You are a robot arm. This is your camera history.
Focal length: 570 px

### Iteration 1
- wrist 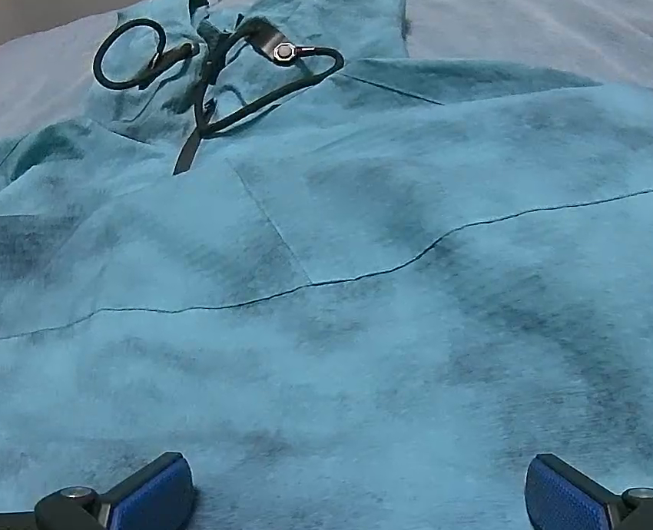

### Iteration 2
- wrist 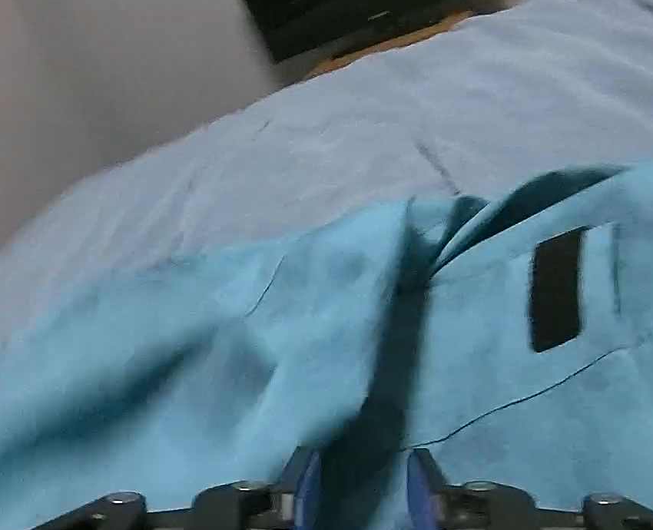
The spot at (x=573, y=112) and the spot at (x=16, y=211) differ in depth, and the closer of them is the spot at (x=573, y=112).
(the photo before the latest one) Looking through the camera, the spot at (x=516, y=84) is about 12.8 inches away.
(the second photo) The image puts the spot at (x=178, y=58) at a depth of 82.8 inches.
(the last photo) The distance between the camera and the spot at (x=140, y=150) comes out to 94.3 inches.
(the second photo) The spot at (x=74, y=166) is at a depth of 93.2 inches.
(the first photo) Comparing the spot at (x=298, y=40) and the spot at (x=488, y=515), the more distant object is the spot at (x=298, y=40).
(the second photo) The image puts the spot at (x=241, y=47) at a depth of 78.6 inches.
